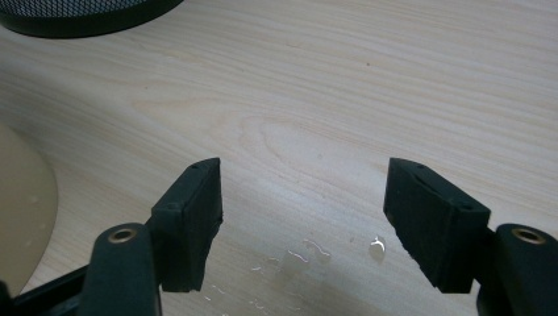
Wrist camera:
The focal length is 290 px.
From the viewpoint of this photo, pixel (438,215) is 7 cm away.
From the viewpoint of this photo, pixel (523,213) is 14 cm away.
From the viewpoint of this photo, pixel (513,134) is 17 cm away.
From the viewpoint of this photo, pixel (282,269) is 13 cm away.
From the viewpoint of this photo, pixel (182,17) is 24 cm away.
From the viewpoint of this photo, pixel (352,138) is 17 cm away.
